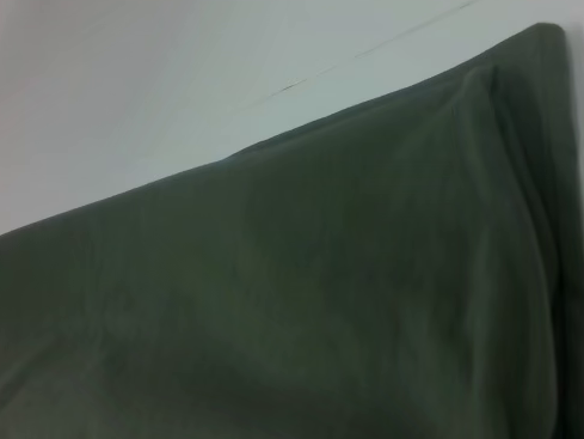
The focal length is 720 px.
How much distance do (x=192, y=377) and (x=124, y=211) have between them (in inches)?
6.16

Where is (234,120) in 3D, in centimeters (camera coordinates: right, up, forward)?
(-3.4, 6.0, 43.4)

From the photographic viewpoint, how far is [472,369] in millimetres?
243

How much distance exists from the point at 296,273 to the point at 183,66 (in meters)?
0.251

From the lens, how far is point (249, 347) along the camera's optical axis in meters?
0.313

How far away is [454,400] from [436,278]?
0.160 ft

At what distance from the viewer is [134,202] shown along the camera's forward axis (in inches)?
17.54

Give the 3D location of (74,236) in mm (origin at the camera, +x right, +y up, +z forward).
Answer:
(-140, -11, 472)

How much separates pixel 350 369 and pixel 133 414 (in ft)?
0.390

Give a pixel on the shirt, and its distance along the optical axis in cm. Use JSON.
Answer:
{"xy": [272, 319], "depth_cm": 31.4}

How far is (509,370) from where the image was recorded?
0.775 ft

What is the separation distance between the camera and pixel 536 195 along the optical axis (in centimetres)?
26.8

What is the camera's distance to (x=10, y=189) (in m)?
0.591

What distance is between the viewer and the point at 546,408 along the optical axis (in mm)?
226

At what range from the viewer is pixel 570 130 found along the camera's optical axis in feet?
0.907

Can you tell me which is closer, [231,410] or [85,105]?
[231,410]

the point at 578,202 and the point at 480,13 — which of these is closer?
the point at 578,202

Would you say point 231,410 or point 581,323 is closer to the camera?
point 581,323
